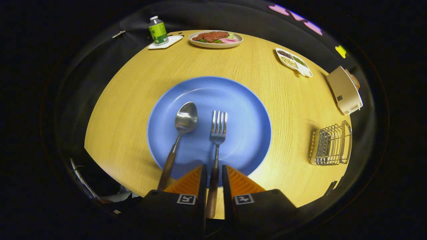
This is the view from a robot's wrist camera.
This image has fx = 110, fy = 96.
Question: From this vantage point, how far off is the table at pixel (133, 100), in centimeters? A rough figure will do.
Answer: approx. 22cm

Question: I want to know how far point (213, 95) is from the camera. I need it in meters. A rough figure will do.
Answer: approx. 0.21m

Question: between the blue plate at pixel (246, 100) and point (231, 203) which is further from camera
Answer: the blue plate at pixel (246, 100)

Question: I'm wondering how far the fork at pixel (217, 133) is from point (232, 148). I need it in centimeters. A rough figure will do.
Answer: approx. 4cm

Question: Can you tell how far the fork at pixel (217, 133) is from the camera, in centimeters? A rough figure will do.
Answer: approx. 18cm

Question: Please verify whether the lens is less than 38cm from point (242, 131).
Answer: yes

